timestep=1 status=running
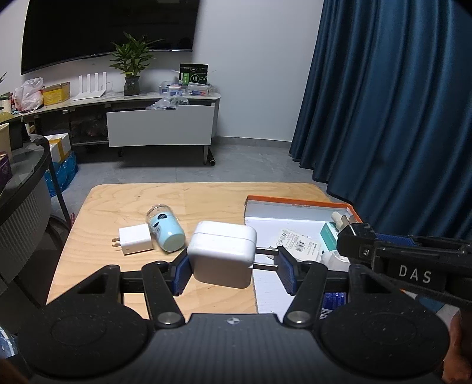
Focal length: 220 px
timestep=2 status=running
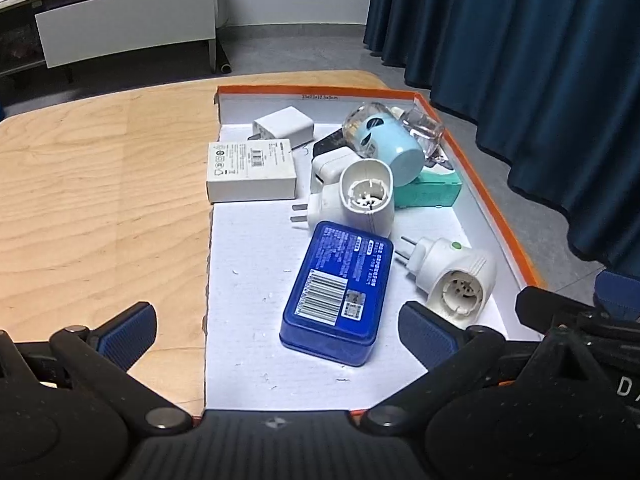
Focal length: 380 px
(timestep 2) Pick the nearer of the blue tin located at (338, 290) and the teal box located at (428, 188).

The blue tin located at (338, 290) and the teal box located at (428, 188) differ in depth, and the closer of them is the blue tin.

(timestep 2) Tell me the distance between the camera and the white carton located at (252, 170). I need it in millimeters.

In camera coordinates, the white carton located at (252, 170) has a depth of 310 millimeters.

